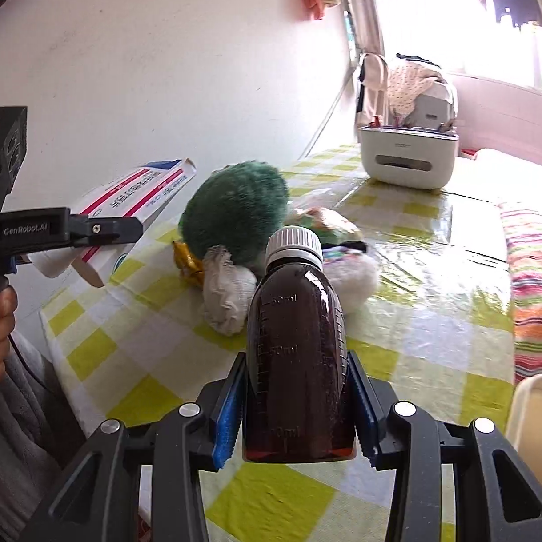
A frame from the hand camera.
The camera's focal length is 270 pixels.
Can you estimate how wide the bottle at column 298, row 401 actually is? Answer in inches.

1.5 in

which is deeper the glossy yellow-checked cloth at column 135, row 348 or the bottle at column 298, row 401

The glossy yellow-checked cloth

